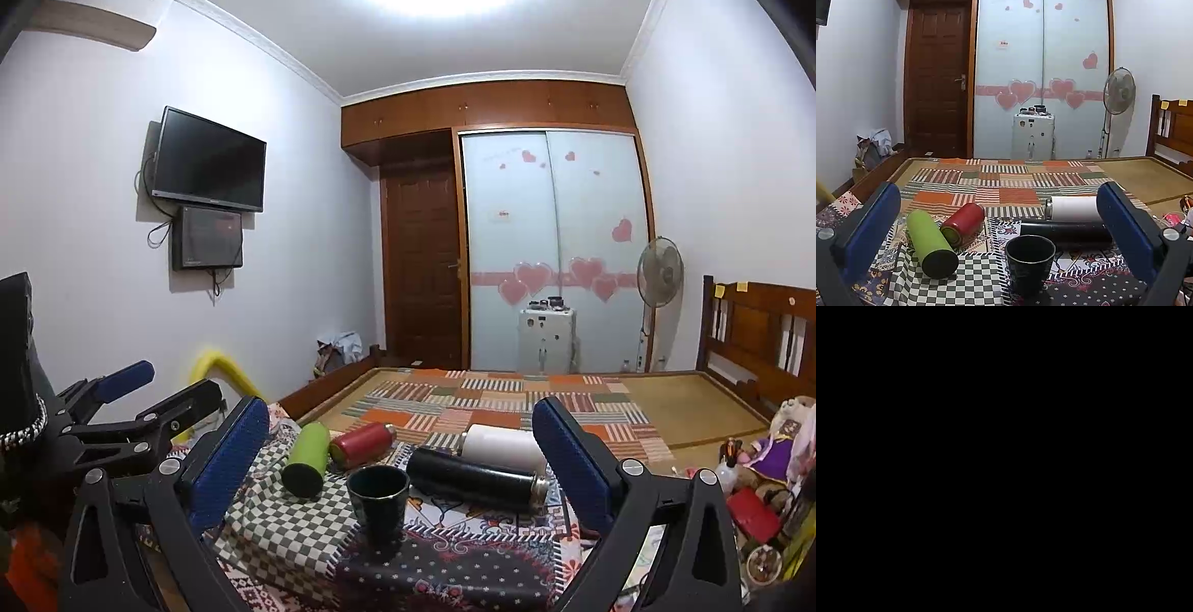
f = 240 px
Prompt: camera to the black flask @ (1064, 230) distance pls
Answer in a sentence.
Response: From where the picture was taken, the black flask @ (1064, 230) is about 0.44 metres away.

Prompt: The dark cup @ (1030, 265) or the surface at (1046, 12): which one is nearer the camera? Answer in a sentence.
Response: Checking the dark cup @ (1030, 265) against the surface at (1046, 12), the one with less depth is the dark cup @ (1030, 265).

Prompt: closest to cam between the surface at (1077, 82) and the surface at (865, 11)? Answer in a sentence.
Response: Comparing the surface at (1077, 82) and the surface at (865, 11), the smaller distance from the camera belongs to the surface at (865, 11).

Prompt: Give the depth of the surface at (1082, 29) relative to the camera. Answer in a sentence.
Response: The surface at (1082, 29) appears at a camera distance of 2.22 metres.

Prompt: What depth would a depth sensor at the camera report for the surface at (963, 137)? Answer in a sentence.
Response: The distance from the camera to the surface at (963, 137) is 3.03 metres.

